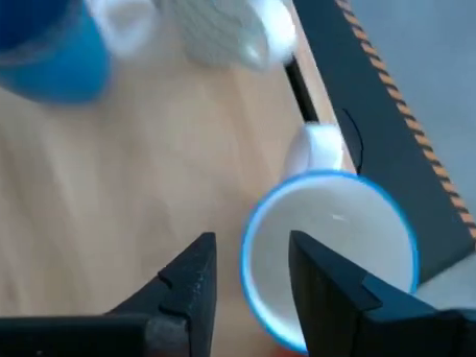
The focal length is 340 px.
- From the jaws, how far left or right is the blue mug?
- 3.9 in to the left
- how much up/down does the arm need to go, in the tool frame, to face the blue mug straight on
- 1.9 in up
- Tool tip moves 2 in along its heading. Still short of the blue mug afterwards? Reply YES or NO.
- YES
